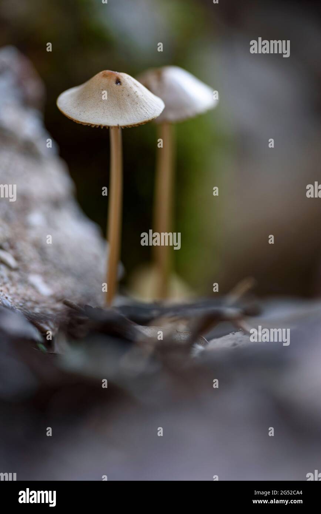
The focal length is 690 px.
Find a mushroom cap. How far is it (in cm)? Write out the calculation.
Position in the image: (115, 104)
Edges: (56, 101), (163, 104)
Size in pixels = sqrt((163 - 56)^2 + (104 - 101)^2) = 107 px
Real size: about 2.5 cm
Distance = focal length * real size / size in pixels = 690 * 2.5 / 107 = 16.1 cm
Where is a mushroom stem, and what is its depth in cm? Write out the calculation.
Position in the image: (113, 211)
Edges: (109, 305), (117, 128)
Size in pixels = sqrt((117 - 109)^2 + (305 - 128)^2) = 177 px
Real size: about 4.7 cm
Distance = focal length * real size / size in pixels = 690 * 4.7 / 177 = 18.3 cm
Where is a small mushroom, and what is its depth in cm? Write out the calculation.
Position in the image: (175, 111)
Edges: (158, 296), (179, 68)
Size in pixels = sqrt((179 - 158)^2 + (296 - 68)^2) = 229 px
Real size: about 6.6 cm
Distance = focal length * real size / size in pixels = 690 * 6.6 / 229 = 19.9 cm
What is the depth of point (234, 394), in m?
0.133
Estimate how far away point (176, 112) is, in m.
0.192
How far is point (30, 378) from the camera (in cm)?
13.4
